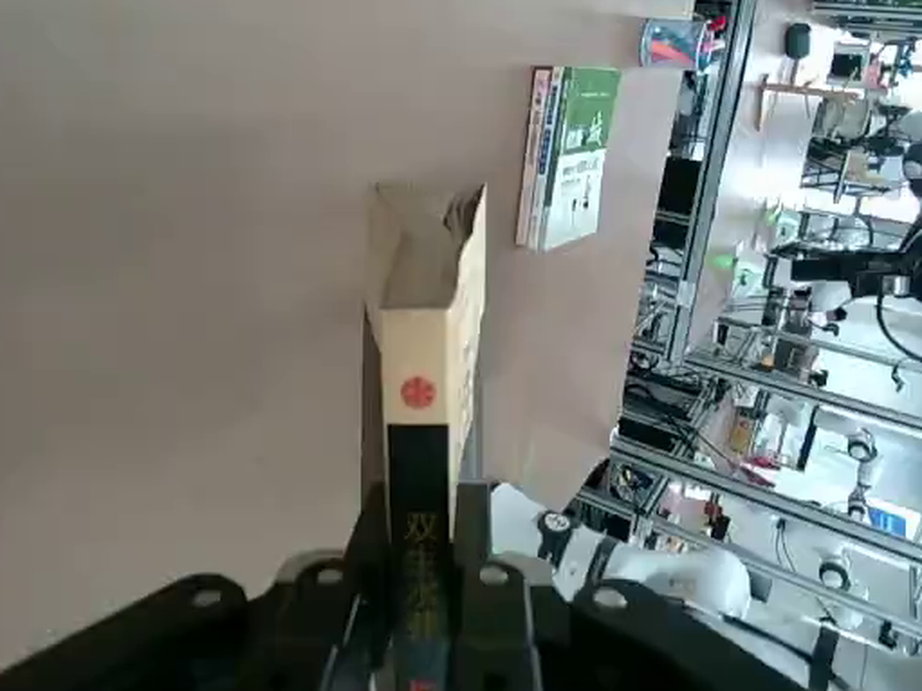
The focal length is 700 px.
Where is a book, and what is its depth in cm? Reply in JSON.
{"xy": [583, 92], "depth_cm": 91.0}
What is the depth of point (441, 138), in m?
0.726
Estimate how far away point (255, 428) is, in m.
0.594
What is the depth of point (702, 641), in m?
0.093
